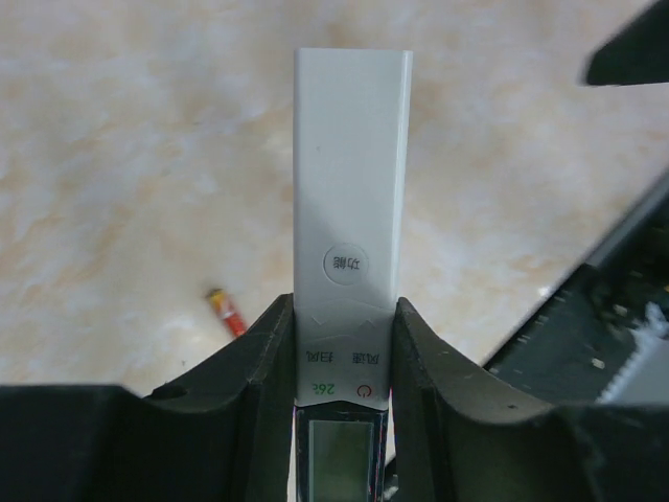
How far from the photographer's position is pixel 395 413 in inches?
4.91

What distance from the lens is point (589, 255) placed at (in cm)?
41.9

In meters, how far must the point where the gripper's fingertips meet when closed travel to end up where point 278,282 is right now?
0.159

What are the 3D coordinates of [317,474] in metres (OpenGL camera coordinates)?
(-0.005, -0.065, -0.132)

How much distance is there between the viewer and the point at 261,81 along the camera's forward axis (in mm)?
290

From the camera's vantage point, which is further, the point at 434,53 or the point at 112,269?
the point at 434,53

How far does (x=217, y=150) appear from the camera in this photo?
282 mm

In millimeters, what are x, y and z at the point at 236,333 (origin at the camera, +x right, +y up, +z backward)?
(-62, -52, -287)

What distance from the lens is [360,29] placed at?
12.37 inches

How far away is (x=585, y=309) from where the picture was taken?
414 mm

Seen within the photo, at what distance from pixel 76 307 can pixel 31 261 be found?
3.4cm

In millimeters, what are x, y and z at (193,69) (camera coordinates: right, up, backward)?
(-85, 110, -273)

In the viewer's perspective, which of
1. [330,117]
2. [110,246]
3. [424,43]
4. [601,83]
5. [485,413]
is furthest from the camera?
[424,43]

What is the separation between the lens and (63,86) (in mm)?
248

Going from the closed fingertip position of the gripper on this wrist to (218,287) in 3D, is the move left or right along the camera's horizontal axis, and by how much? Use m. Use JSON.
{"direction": "left", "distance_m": 0.076}

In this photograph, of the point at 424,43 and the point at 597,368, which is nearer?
the point at 424,43

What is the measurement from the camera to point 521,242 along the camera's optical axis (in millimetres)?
384

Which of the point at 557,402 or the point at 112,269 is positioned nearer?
the point at 112,269

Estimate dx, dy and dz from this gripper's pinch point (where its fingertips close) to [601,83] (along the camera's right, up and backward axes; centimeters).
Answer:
(10.1, 8.4, -2.3)

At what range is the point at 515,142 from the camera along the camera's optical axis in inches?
14.77

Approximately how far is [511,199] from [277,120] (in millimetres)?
208

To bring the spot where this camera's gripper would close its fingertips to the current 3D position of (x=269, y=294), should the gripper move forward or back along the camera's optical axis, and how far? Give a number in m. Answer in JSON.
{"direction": "forward", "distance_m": 0.152}

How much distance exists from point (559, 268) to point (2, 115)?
423 millimetres

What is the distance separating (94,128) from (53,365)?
5.34 inches

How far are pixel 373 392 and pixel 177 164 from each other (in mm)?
202

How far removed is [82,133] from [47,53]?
44 millimetres

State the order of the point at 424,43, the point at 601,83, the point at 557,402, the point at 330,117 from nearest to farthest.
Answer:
the point at 330,117 < the point at 601,83 < the point at 424,43 < the point at 557,402
